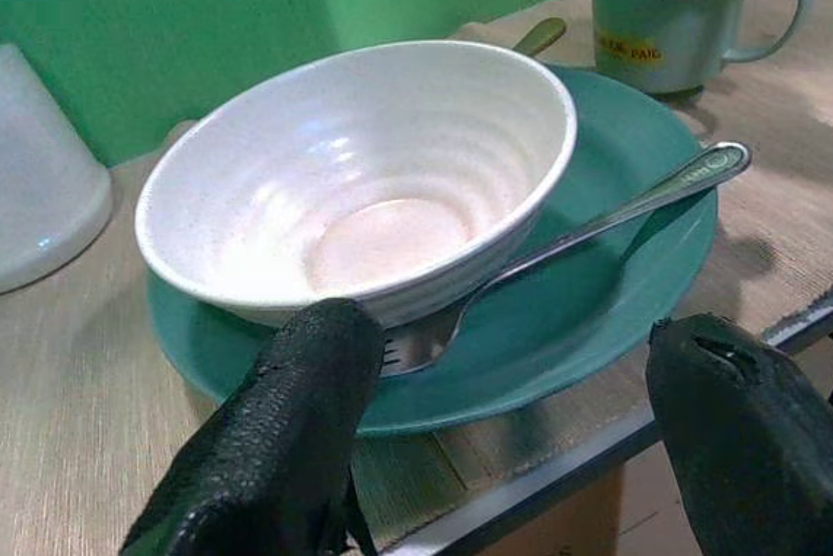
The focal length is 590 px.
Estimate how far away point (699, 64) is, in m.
0.293
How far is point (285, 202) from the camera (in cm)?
25.3
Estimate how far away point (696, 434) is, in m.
0.084
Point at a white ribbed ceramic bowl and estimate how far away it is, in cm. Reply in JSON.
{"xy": [380, 175], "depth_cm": 26.2}
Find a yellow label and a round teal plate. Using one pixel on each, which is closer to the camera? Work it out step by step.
Yellow label: pixel (639, 51), depth ≈ 29.0 cm
Round teal plate: pixel (549, 329), depth ≈ 21.0 cm
Compare the depths: 21.0 < 29.0
Answer: round teal plate
